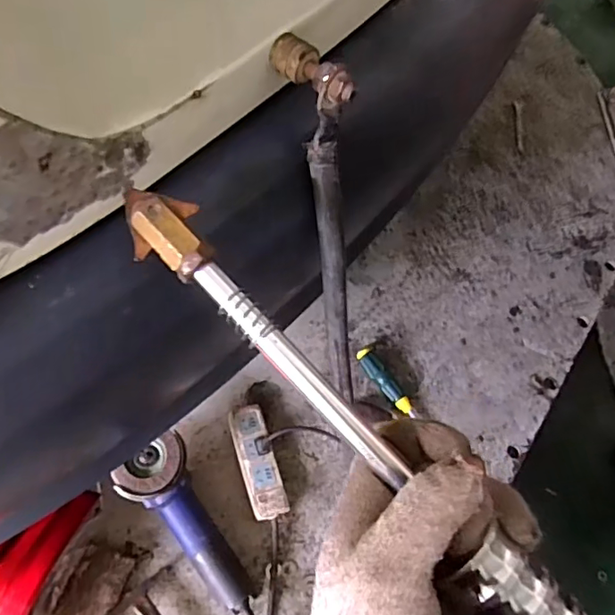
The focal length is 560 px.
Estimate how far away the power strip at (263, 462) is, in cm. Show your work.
Edges: (240, 406), (273, 520)
Physical span ≈ 18.5 cm
Span in the image = √((273 − 240)² + (520 − 406)²) = 119 px
Distance from the camera = focal length × physical span ÷ span in the image = 560 × 18.5 ÷ 119 = 87.1 cm
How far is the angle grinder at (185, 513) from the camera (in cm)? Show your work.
Edges: (157, 437), (242, 614)
Physical span ≈ 29.1 cm
Span in the image = √((242 − 157)² + (614 − 437)²) = 196 px
Distance from the camera = focal length × physical span ÷ span in the image = 560 × 29.1 ÷ 196 = 83.1 cm
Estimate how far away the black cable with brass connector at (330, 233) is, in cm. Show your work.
Edges: (279, 36), (352, 401)
Physical span ≈ 28.0 cm
Span in the image = √((352 − 279)² + (401 − 36)²) = 372 px
Distance from the camera = focal length × physical span ÷ span in the image = 560 × 28.0 ÷ 372 = 42.2 cm
